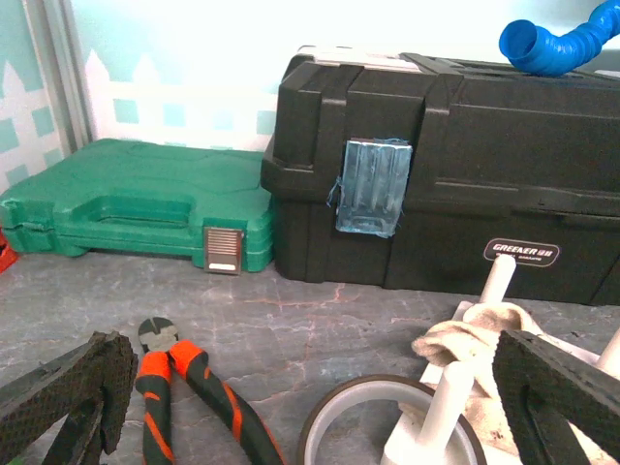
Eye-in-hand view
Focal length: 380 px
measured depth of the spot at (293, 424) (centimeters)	23
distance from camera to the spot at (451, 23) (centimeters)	43
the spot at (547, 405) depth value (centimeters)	8
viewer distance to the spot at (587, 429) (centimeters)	6
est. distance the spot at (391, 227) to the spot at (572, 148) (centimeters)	14
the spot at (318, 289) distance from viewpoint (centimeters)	34
